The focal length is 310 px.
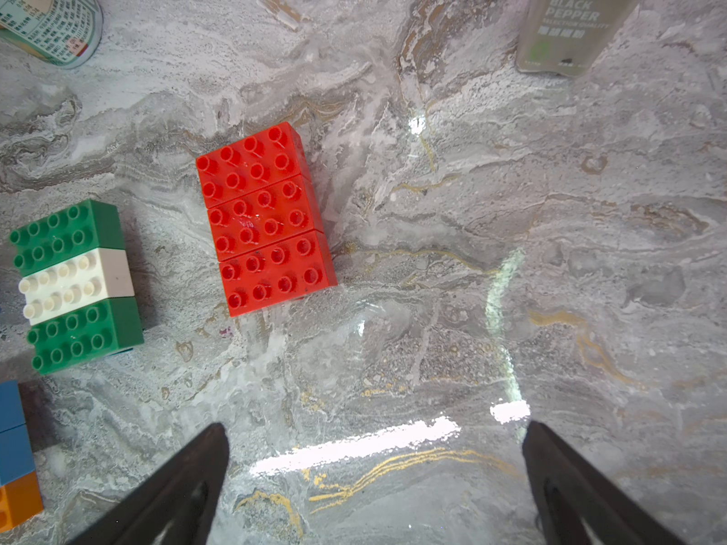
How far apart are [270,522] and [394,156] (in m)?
0.252

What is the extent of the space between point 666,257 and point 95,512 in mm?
431

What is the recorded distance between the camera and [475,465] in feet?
0.633

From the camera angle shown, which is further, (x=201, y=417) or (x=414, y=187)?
(x=201, y=417)

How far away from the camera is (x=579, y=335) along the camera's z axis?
0.184 meters

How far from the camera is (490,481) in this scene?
19.1 cm

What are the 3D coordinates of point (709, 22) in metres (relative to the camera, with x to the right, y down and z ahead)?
(0.209, -0.140, 0.174)

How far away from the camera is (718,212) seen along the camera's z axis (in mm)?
171

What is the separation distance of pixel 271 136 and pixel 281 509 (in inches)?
9.09

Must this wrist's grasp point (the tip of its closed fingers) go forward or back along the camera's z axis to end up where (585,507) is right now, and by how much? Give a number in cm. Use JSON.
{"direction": "back", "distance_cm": 3.1}

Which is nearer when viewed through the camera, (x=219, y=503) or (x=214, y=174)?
(x=214, y=174)

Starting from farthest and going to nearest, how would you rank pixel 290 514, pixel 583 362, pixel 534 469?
pixel 290 514
pixel 583 362
pixel 534 469

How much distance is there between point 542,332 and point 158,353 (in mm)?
272

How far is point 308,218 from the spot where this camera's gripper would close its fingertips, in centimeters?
12.0

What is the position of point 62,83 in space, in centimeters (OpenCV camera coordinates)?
(-25.4, -14.9, 26.4)

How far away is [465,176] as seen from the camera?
0.654ft

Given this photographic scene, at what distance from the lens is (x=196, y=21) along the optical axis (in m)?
0.241

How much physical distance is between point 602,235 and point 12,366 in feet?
1.492

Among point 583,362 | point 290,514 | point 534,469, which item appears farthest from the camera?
point 290,514

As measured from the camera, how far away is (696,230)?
17.3cm

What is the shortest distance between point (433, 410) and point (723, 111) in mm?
241

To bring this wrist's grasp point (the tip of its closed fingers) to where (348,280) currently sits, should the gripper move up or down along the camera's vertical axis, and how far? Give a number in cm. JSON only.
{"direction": "up", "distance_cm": 4.4}

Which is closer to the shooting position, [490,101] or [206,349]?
[490,101]

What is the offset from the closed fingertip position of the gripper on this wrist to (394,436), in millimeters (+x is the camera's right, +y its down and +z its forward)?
(17, 52, 107)

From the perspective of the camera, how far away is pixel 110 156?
0.828ft

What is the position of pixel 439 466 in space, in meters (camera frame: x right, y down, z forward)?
(0.049, 0.116, 0.197)

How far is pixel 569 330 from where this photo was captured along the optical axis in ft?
0.606
